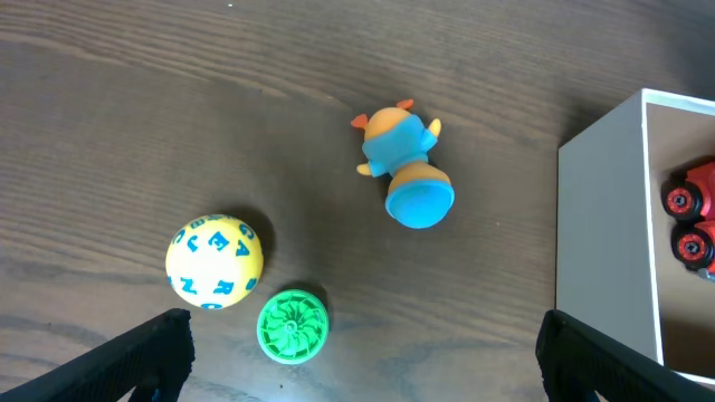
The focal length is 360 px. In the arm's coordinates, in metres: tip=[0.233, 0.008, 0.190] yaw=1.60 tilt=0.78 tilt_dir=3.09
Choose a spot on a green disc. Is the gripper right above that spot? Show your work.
Green disc: at (292, 328)
Going straight down, the gripper lands at: (337, 323)
Gap right in the image ≈ -0.032 m
Gap up in the image ≈ -0.004 m
Image right, in the arm's axes = (cos(yaw), sin(yaw)) = (cos(1.60), sin(1.60)) = (-0.029, 1.000)
Image up, in the arm's axes = (-sin(yaw), cos(yaw)) = (-1.000, -0.029)
Move = gap right × image right + gap up × image up = -0.032 × (-0.029, 1.000) + (-0.004) × (-1.000, -0.029) = (0.005, -0.032) m
New position = tip + move = (0.233, 0.008) + (0.005, -0.032) = (0.238, -0.024) m
Distance to move = √(0.005² + (-0.032)²) = 0.032 m
Lined up (within 0.02 m)? 0.032 ≥ 0.02, so no
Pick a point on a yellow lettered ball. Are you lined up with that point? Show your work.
Yellow lettered ball: at (215, 255)
Going straight down, the gripper lands at: (337, 323)
Gap right in the image ≈ -0.082 m
Gap up in the image ≈ 0.041 m
Image right, in the arm's axes = (cos(yaw), sin(yaw)) = (cos(1.60), sin(1.60)) = (-0.029, 1.000)
Image up, in the arm's axes = (-sin(yaw), cos(yaw)) = (-1.000, -0.029)
Move = gap right × image right + gap up × image up = -0.082 × (-0.029, 1.000) + 0.041 × (-1.000, -0.029) = (-0.039, -0.083) m
New position = tip + move = (0.233, 0.008) + (-0.039, -0.083) = (0.194, -0.075) m
Distance to move = √((-0.039)² + (-0.083)²) = 0.092 m
Lined up (within 0.02 m)? 0.092 ≥ 0.02, so no
